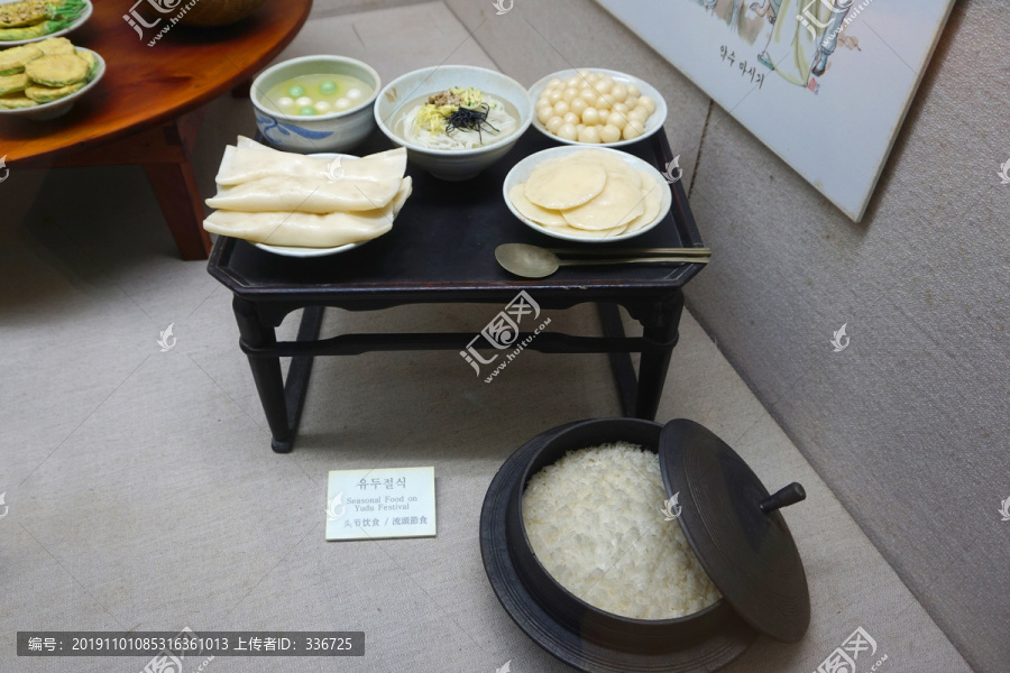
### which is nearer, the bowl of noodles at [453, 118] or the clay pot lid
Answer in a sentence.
Comparing how far the bowl of noodles at [453, 118] and the clay pot lid are from the camera, the nearer is the clay pot lid.

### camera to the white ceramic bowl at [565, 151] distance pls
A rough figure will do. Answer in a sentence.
The photo places the white ceramic bowl at [565, 151] at a depth of 46 inches.

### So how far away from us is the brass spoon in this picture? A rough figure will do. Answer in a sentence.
The estimated depth of the brass spoon from the camera is 42 inches.

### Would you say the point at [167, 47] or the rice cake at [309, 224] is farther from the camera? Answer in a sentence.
Out of the point at [167, 47] and the rice cake at [309, 224], the one further from the camera is the point at [167, 47].

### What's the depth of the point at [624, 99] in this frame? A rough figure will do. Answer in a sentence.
The distance between the lens and the point at [624, 99] is 49 inches.

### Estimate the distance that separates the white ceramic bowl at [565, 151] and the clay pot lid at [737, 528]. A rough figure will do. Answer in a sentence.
distance from the white ceramic bowl at [565, 151] to the clay pot lid at [737, 528] is roughly 18 inches

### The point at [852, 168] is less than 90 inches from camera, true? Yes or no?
Yes

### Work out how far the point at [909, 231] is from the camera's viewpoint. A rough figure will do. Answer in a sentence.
The depth of the point at [909, 231] is 41 inches.

